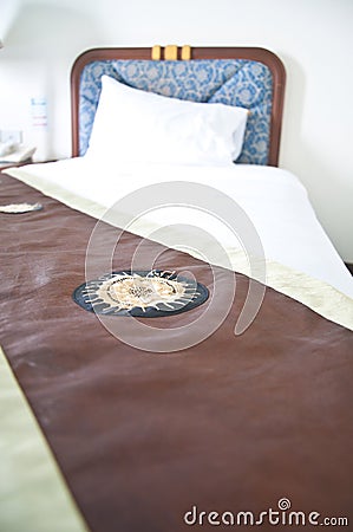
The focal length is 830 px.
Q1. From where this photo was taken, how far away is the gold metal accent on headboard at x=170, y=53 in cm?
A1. 410

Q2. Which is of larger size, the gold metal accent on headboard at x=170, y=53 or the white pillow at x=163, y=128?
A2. white pillow

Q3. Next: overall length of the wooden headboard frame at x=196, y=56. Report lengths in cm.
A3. 103

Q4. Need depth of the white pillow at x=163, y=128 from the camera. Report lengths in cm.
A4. 385

